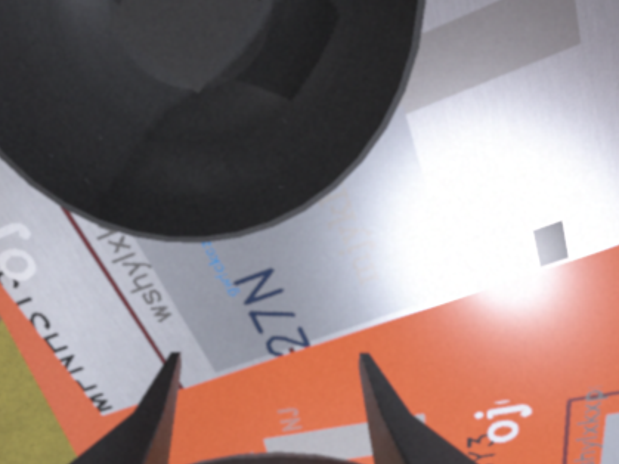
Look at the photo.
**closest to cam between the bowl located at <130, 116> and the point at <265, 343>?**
The bowl located at <130, 116> is nearer.

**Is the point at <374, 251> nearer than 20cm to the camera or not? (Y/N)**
N

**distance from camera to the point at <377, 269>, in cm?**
Roughly 35.0cm.

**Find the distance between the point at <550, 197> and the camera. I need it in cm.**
About 33.8cm.

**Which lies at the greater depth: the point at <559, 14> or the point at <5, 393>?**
The more distant is the point at <5, 393>.

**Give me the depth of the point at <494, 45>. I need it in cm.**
Looks like 29.6cm.

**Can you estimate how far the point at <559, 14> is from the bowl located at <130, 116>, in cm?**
21.8cm or so.

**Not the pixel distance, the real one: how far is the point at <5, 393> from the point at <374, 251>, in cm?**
About 139.1cm apart.

